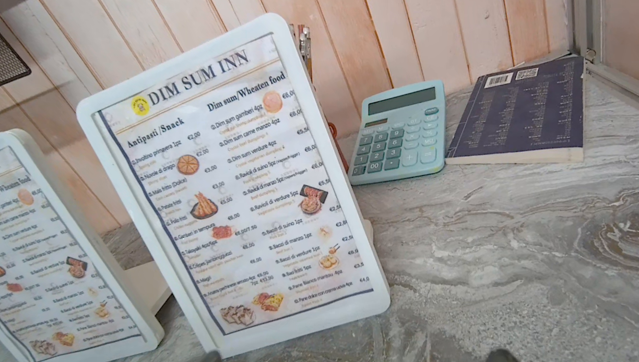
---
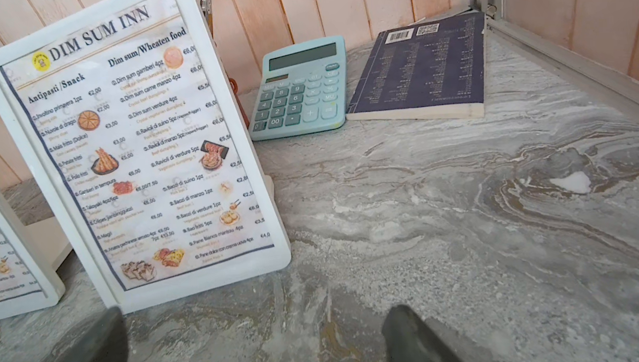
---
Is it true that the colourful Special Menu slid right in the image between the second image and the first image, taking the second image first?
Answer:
Yes
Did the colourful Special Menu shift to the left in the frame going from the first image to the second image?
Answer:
Yes
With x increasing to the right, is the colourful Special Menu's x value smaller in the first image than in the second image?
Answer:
No
